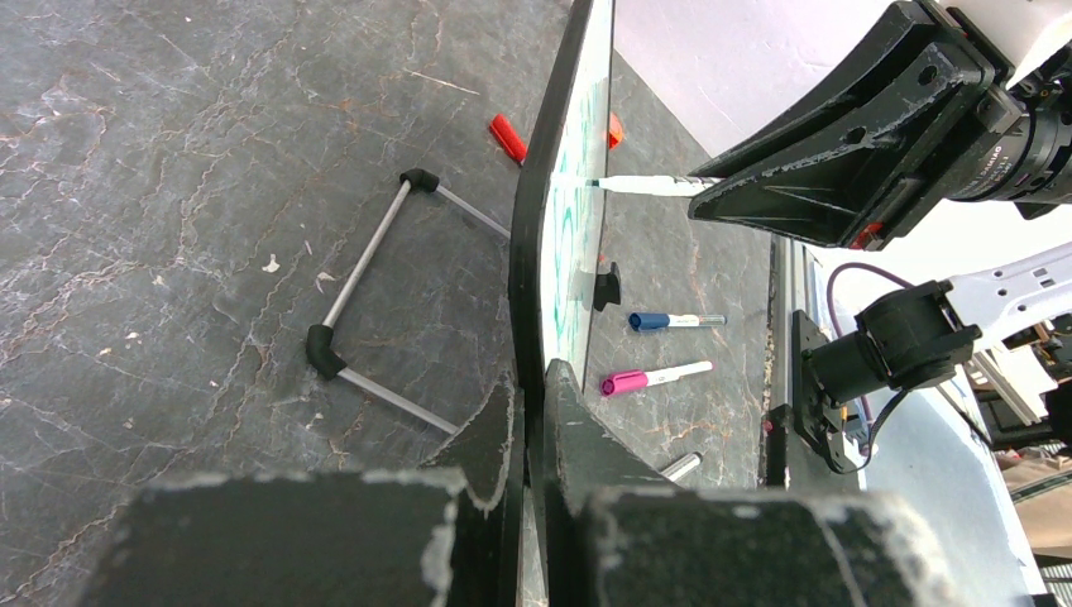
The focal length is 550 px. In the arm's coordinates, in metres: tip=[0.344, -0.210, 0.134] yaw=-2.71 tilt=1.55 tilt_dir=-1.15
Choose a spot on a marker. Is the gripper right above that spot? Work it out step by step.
Marker: pixel (631, 380)
Spot straight below the gripper: (366, 500)
Error right in the picture ≈ 0.164 m
Error up in the picture ≈ 0.113 m
Picture right, in the arm's axes = (cos(yaw), sin(yaw)) = (cos(-2.71), sin(-2.71)) = (-0.908, -0.418)
Picture up, in the arm's axes = (-sin(yaw), cos(yaw)) = (0.418, -0.908)
Move = error right × picture right + error up × picture up = 0.164 × (-0.908, -0.418) + 0.113 × (0.418, -0.908) = (-0.102, -0.171) m
Target = tip + move = (0.344, -0.210) + (-0.102, -0.171) = (0.242, -0.381) m
Distance to move = √((-0.102)² + (-0.171)²) = 0.199 m
Lined up (within 0.02 m)? 0.199 ≥ 0.02, so no
